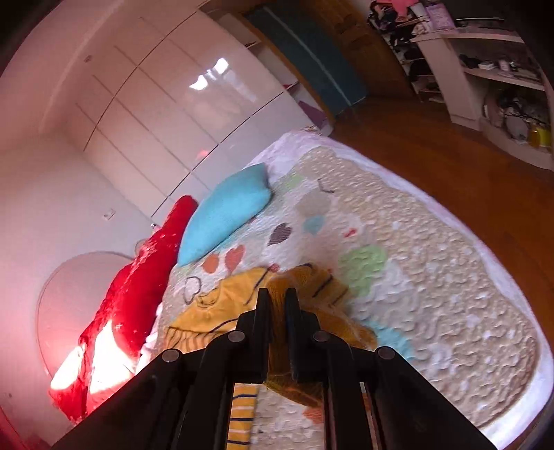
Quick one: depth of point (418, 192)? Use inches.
12 inches

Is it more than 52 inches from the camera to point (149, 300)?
No

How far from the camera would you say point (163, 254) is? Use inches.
37 inches

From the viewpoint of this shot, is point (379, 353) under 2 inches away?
No

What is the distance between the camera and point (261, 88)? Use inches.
65 inches

